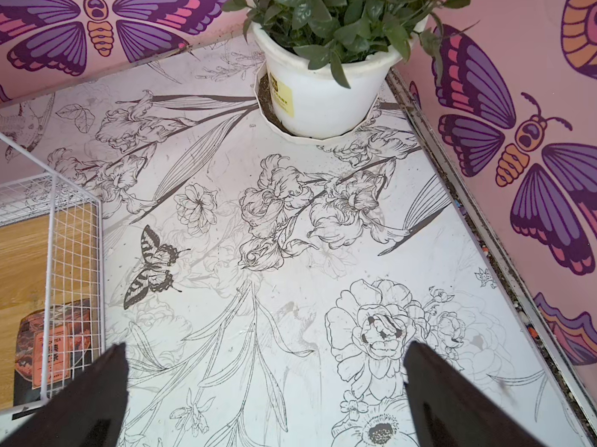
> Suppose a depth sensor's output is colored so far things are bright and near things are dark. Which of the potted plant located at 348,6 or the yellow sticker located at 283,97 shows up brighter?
the yellow sticker
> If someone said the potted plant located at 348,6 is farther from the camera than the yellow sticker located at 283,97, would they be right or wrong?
wrong
